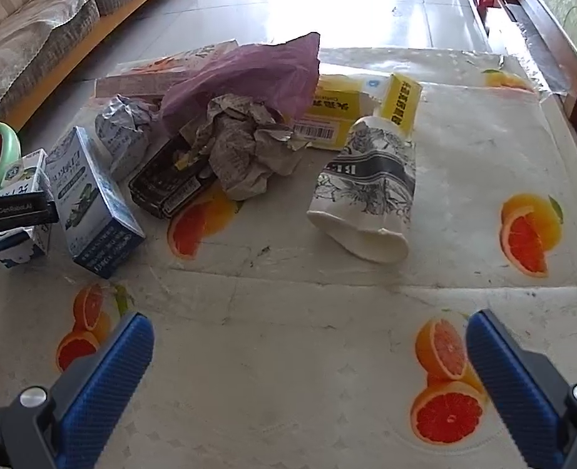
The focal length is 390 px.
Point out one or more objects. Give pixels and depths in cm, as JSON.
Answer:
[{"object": "thin pink plastic bag", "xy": [251, 76], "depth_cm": 26.4}, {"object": "desk", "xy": [313, 332], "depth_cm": 22.5}]

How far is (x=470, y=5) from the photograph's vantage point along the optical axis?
1333 millimetres

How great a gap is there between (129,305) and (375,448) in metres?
0.185

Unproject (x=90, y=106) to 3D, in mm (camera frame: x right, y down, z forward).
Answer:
(-250, -155, 417)

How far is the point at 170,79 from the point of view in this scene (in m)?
0.328

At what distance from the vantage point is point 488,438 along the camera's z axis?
169 millimetres

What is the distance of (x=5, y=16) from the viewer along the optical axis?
47.90 inches

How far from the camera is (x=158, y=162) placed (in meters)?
0.297

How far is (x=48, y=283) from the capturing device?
0.902 ft

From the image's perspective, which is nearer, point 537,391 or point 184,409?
point 537,391

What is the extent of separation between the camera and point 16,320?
0.844 feet

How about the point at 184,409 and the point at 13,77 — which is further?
the point at 13,77

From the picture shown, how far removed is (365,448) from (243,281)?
13.0 centimetres

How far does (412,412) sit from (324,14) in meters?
1.570

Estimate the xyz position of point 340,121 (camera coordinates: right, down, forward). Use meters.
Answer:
(0.041, -0.091, 0.299)

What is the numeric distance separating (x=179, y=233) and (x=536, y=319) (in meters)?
0.255

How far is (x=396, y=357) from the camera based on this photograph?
20.8cm

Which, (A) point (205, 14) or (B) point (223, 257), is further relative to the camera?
(A) point (205, 14)
